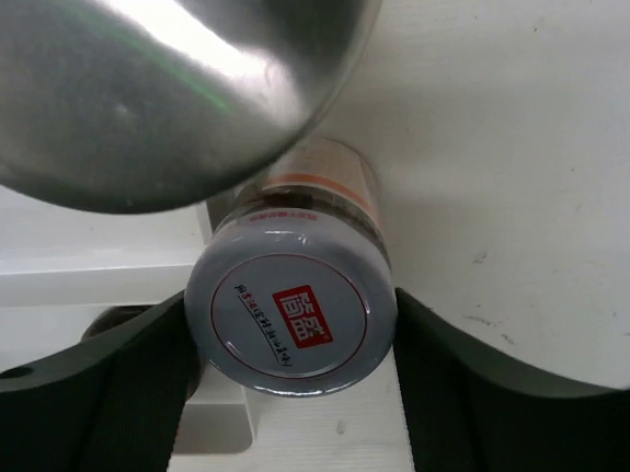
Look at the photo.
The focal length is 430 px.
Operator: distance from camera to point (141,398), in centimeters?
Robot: 9.7 cm from the camera.
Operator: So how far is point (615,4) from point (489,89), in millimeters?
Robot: The distance is about 51 mm.
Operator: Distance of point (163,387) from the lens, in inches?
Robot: It's 4.3 in away.
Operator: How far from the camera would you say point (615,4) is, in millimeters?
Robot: Its depth is about 162 mm.
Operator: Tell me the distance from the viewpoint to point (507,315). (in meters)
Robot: Close to 0.228 m.
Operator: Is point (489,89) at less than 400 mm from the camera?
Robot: Yep.
